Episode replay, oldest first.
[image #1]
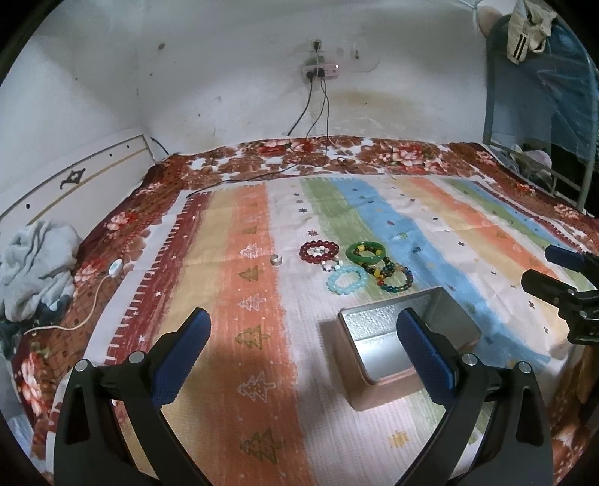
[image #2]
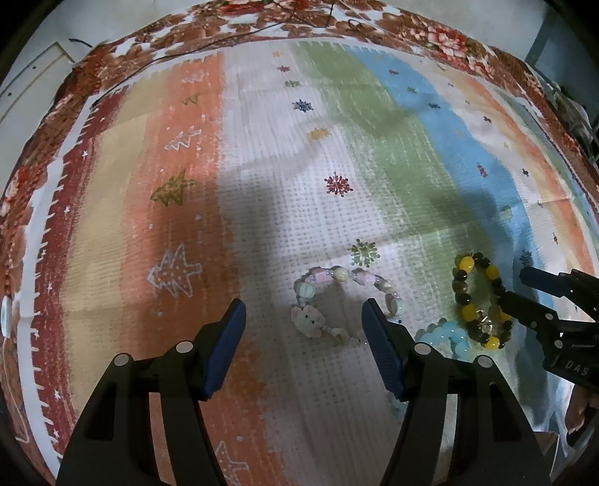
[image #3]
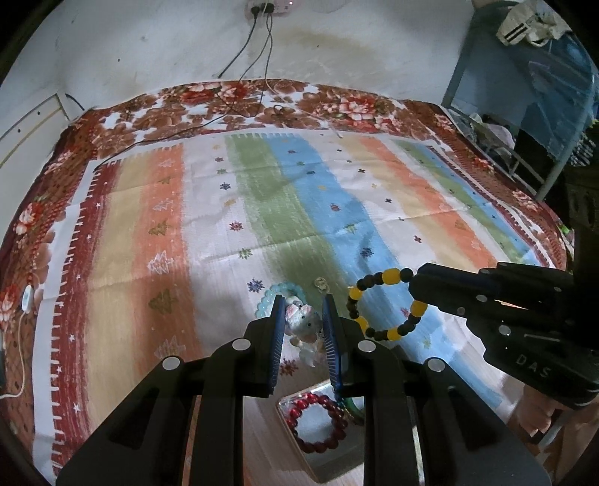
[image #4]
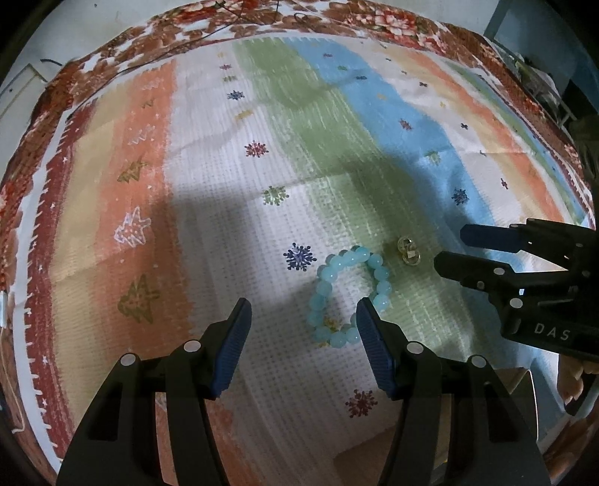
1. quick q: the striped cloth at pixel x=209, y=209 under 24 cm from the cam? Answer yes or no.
Yes
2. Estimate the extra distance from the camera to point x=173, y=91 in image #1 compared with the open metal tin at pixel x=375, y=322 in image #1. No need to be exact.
Point x=173, y=91 in image #1 sits 61 cm further back.
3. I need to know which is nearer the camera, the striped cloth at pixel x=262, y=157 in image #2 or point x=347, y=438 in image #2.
It looks like point x=347, y=438 in image #2 is nearer.
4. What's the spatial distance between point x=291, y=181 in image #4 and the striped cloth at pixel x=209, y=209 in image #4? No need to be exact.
7 cm
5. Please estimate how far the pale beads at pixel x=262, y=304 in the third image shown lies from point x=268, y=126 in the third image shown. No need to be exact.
Roughly 59 cm.
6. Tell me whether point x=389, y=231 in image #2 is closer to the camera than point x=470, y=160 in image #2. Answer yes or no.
Yes
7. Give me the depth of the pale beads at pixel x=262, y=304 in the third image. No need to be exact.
Depth: 29 cm.
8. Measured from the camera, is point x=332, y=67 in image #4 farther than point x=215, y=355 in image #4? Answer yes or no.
Yes
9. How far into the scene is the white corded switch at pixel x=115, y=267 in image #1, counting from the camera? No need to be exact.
Its depth is about 37 cm.
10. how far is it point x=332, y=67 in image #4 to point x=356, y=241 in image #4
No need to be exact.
About 32 cm apart.
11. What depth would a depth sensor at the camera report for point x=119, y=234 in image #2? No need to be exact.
It's about 15 cm away.
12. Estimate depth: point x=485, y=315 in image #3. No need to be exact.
I'd say 8 cm.
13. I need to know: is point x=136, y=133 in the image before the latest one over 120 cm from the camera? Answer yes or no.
No
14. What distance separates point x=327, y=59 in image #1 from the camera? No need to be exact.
That's 87 cm.
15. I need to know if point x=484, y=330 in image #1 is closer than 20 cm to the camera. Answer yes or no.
No
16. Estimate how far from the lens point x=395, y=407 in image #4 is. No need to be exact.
Approximately 13 cm.
